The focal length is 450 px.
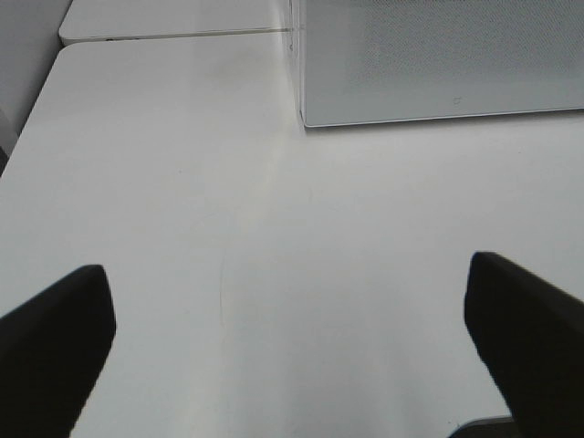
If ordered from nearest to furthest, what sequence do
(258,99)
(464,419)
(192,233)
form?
1. (464,419)
2. (192,233)
3. (258,99)

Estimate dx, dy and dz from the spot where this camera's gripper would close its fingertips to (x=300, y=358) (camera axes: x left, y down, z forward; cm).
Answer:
(-0.8, 9.7, 24.4)

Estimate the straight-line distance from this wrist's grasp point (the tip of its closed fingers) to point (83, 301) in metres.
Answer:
0.05

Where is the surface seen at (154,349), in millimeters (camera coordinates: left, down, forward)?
(112, 124, 373)

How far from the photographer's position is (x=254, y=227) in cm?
45.4

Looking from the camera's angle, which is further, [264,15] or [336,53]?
[264,15]

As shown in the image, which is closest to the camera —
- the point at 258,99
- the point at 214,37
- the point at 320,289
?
the point at 320,289

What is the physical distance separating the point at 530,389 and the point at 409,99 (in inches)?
17.85

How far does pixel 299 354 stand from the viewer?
36.7cm

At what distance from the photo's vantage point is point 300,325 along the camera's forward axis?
383 mm

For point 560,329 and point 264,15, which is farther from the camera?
point 264,15

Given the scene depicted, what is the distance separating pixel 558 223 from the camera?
0.45 meters

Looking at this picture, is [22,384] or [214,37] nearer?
[22,384]

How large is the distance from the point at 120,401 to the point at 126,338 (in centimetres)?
5.1

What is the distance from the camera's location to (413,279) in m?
0.41

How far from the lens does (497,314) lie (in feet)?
0.35

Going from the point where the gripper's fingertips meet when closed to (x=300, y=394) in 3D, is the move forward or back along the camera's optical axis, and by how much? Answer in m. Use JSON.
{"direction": "forward", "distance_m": 0.225}

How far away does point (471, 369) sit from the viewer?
13.99 inches

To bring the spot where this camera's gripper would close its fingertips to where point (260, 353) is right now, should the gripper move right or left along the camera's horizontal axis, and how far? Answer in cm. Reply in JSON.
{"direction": "left", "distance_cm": 2.4}

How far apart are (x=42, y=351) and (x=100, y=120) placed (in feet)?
1.76

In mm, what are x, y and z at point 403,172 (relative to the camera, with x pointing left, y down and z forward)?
(-125, -29, 497)

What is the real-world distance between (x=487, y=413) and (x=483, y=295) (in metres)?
0.28

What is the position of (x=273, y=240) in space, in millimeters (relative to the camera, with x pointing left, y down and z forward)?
(17, 41, 443)

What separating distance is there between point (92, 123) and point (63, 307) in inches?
20.78

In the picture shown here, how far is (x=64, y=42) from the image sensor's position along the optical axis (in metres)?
0.71

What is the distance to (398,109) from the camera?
525mm

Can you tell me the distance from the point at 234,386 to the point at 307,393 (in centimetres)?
5.7
